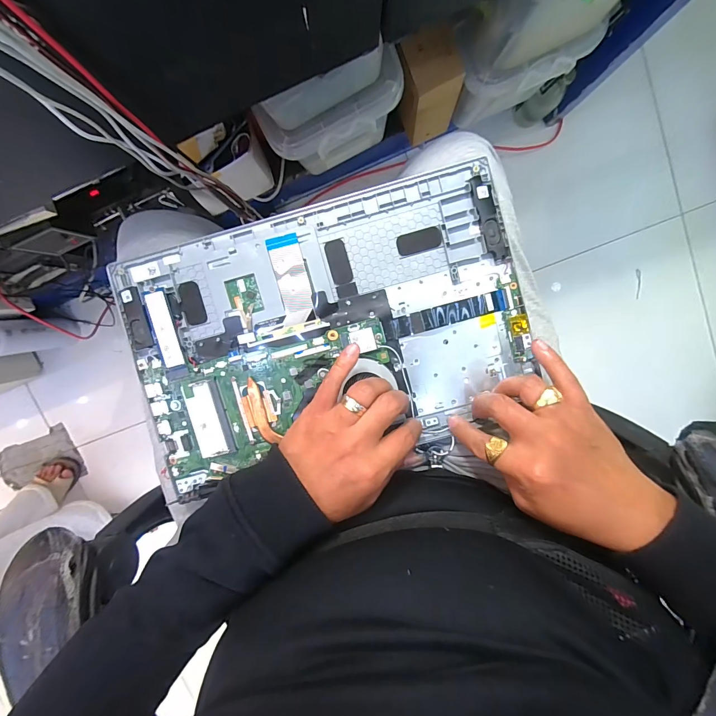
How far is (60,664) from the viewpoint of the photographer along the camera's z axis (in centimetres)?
24.8

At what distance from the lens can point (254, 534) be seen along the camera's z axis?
0.799 ft

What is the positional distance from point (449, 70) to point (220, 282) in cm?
54.7

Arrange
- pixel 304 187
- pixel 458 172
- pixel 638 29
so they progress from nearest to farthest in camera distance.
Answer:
pixel 458 172, pixel 638 29, pixel 304 187

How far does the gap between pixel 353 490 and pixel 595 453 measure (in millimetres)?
179

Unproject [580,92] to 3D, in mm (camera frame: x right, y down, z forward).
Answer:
(464, -552, 729)

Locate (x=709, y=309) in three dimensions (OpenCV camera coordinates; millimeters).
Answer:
(922, -127, 919)

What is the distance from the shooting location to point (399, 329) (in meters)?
0.327

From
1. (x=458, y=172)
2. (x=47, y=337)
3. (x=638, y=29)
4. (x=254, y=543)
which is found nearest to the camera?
(x=254, y=543)

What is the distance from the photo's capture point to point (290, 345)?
1.082 ft

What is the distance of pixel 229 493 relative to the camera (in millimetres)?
257

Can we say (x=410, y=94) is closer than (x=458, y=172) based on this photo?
No

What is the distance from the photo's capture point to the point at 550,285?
1.051m

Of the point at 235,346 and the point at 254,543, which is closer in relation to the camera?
the point at 254,543

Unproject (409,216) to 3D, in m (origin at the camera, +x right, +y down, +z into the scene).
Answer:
(0.047, -0.129, 0.321)

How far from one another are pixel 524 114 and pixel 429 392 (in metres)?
0.866

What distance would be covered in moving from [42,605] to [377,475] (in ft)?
1.004

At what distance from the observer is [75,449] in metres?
1.043

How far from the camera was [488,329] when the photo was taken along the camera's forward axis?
325 millimetres

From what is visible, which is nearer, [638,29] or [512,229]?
[512,229]

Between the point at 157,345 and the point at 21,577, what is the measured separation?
22.4 centimetres

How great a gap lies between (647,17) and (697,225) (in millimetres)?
554

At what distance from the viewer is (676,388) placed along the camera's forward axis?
100.2cm
